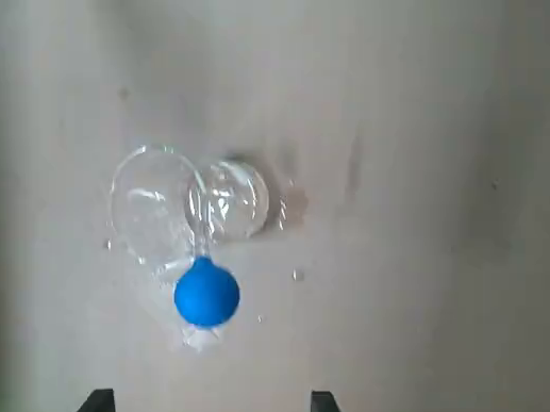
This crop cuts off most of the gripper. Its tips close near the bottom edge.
Along the gripper's pointing direction, how far is the fingertip plane from the bulb at pixel (206, 293)?
Answer:
The approach depth from the fingertips to the bulb at pixel (206, 293) is about 5.4 cm.
What planar move lines the claw up with the bulb at pixel (206, 293), no forward motion?
Answer:
The horizontal and vertical correction to target the bulb at pixel (206, 293) is 0.7 cm to the left and 3.1 cm up.
